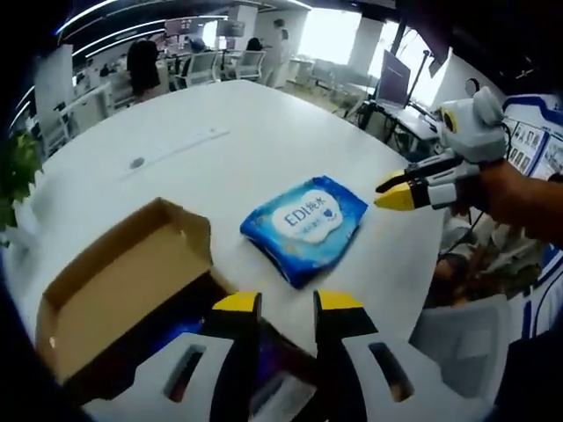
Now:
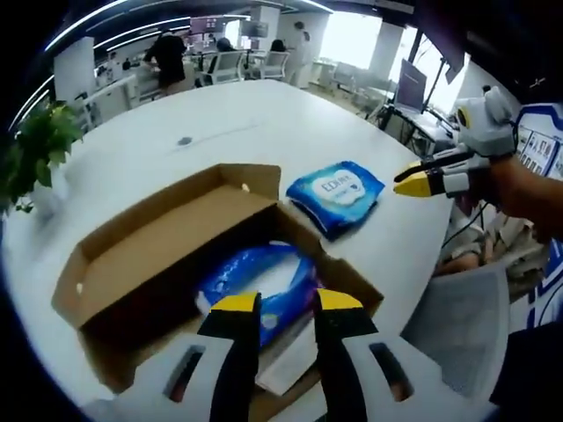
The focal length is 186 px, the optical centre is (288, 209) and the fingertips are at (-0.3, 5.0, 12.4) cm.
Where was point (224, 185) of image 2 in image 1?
[168, 224]
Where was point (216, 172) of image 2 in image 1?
[158, 208]
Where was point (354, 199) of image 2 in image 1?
[328, 231]
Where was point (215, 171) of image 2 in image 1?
[157, 207]
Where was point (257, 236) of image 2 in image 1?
[196, 307]
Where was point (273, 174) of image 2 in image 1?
[203, 228]
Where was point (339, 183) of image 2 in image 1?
[307, 211]
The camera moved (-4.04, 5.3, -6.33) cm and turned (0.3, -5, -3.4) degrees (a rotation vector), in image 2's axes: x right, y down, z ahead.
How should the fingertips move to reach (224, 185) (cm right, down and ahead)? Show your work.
Same point in image 1: (168, 224)
Lens distortion: too large to triangulate
Depth ≈ 30.5 cm
Right of the camera ≈ -10.9 cm
Down from the camera ≈ -4.2 cm
From the fingertips = (right, down, depth) - fingertips = (-10.9, -4.2, 30.5) - (-0.3, 5.0, 12.4) = (-10.6, -9.2, 18.1) cm
Is that point where the fingertips would close? no
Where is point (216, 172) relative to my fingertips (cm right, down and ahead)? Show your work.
Same point in image 1: (158, 208)
Lens distortion: too large to triangulate
Depth ≈ 29.4 cm
Right of the camera ≈ -12.1 cm
Down from the camera ≈ -6.2 cm
From the fingertips = (right, down, depth) - fingertips = (-12.1, -6.2, 29.4) - (-0.3, 5.0, 12.4) = (-11.8, -11.2, 17.0) cm
Is that point where the fingertips would close? no
